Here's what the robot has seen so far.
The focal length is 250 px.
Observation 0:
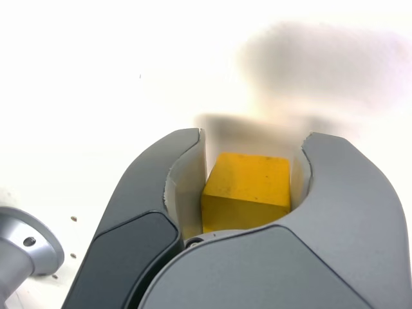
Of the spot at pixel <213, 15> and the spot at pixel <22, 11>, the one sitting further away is the spot at pixel <22, 11>.
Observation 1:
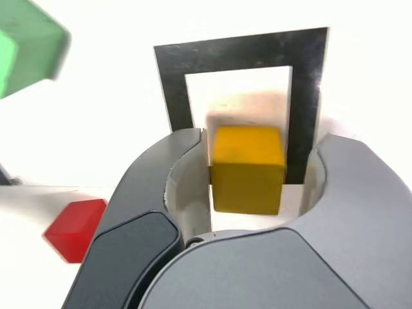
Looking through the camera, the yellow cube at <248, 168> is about 12.8 cm away.
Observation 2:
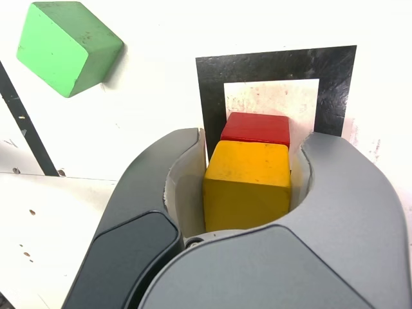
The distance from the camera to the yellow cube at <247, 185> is 11.4 cm.
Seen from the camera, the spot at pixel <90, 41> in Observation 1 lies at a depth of 15.2 cm.
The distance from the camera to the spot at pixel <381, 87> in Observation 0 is 14.0 cm.
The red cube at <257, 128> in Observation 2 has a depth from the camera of 15.6 cm.
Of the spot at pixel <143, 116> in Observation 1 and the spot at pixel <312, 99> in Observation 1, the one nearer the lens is the spot at pixel <312, 99> in Observation 1.
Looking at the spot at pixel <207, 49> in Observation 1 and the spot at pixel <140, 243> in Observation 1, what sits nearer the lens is the spot at pixel <140, 243> in Observation 1.
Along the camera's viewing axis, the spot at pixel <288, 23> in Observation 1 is 13.1 cm out.
